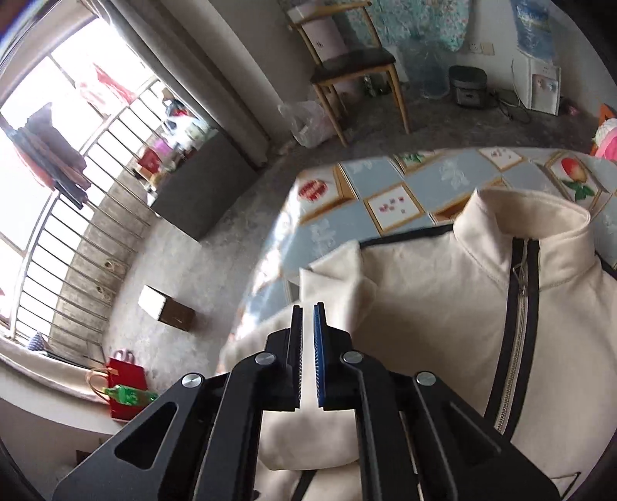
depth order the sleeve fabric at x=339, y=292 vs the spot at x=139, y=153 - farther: spot at x=139, y=153
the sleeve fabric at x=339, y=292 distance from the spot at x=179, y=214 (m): 1.24
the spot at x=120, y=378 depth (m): 0.91
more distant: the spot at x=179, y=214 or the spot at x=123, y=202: spot at x=123, y=202
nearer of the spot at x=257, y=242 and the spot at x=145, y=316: spot at x=257, y=242
